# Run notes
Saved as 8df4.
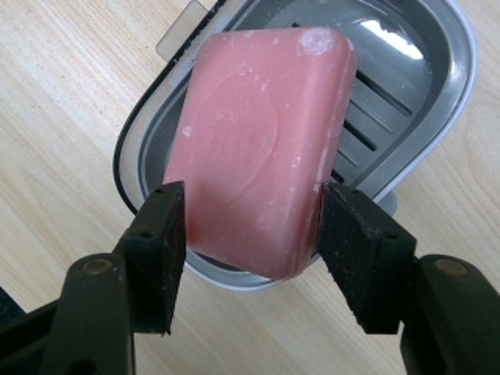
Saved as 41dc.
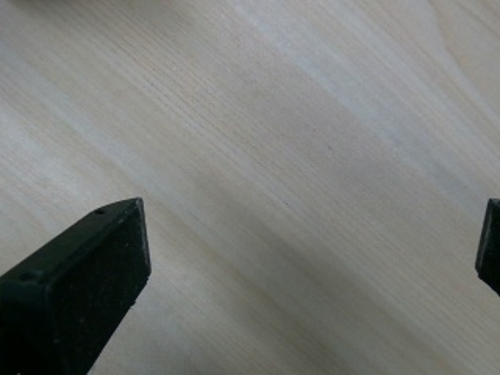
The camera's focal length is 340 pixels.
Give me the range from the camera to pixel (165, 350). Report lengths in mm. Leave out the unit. 141
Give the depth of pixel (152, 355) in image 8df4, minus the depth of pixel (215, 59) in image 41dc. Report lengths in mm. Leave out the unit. 53
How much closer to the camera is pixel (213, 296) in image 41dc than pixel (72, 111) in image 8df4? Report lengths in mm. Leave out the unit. 30
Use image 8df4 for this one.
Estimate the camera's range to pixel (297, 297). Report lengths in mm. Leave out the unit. 187
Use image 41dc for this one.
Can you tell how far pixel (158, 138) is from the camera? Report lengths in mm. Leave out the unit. 144
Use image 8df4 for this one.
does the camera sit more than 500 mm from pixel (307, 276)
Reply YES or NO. NO
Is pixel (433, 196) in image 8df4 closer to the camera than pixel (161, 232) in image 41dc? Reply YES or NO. NO
